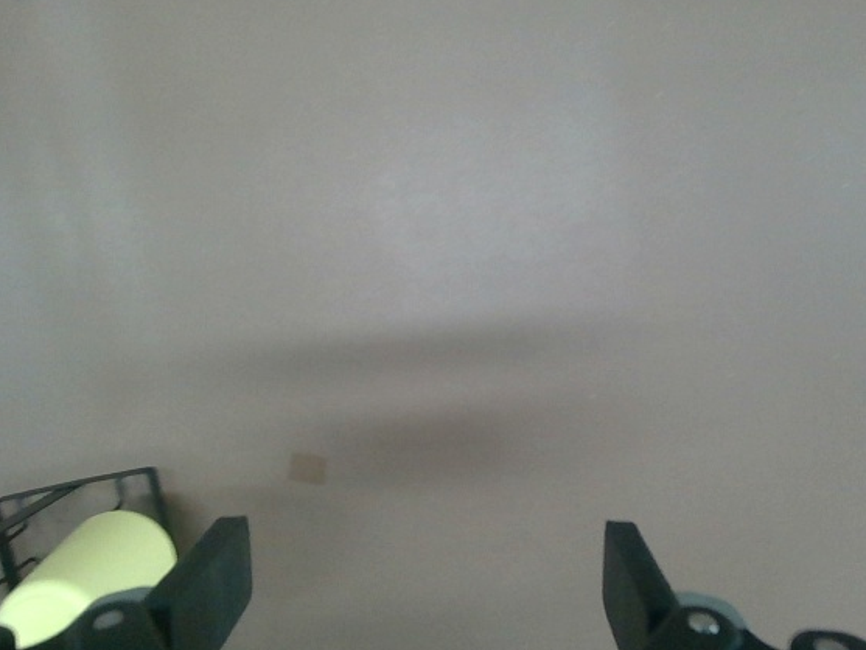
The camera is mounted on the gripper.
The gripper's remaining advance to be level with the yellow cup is 0.215 meters.
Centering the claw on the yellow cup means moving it 0.218 meters left and 0.121 meters down.
